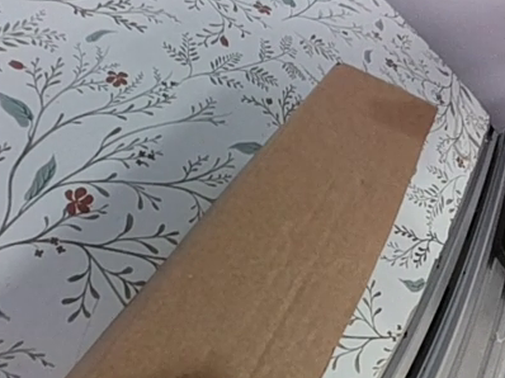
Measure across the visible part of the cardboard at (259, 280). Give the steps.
Real size ≈ 5.3 cm
Opposite edges: (197, 227), (336, 346)
Apparent size = √((336 − 197)² + (346 − 227)²) = 183 px
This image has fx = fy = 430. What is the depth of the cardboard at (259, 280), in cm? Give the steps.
Distance from the camera = focal length × real size ÷ apparent size = 430 × 5.3 ÷ 183 = 12.5 cm
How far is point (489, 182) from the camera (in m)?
0.429
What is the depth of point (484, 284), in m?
0.327
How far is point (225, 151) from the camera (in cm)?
26.4
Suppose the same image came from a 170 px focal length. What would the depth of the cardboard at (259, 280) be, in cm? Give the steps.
Distance from the camera = focal length × real size ÷ apparent size = 170 × 5.3 ÷ 183 = 4.9 cm
